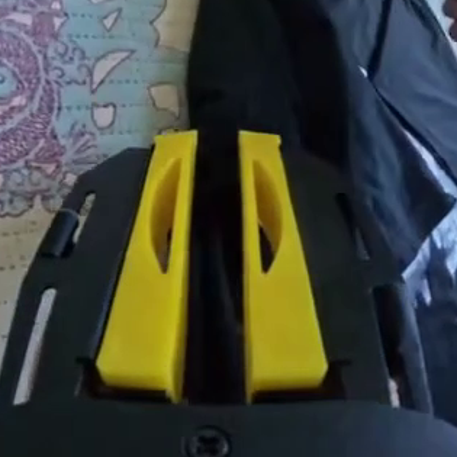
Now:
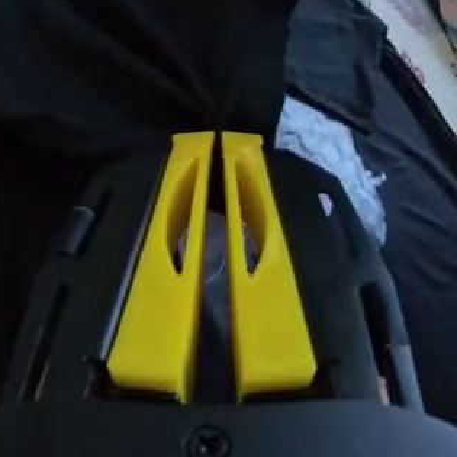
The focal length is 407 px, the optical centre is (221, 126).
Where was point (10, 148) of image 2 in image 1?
hidden
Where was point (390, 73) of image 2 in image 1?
out of view
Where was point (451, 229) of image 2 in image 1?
out of view
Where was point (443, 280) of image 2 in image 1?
out of view
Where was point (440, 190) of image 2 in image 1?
out of view
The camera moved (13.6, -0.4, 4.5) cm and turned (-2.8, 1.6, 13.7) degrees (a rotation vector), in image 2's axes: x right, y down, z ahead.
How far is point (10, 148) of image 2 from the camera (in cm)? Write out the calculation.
Match in image 1: hidden, so can't triangulate
Depth ≈ 18.9 cm
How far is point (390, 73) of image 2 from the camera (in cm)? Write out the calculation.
Match in image 1: out of view, so can't triangulate
Depth ≈ 38.0 cm
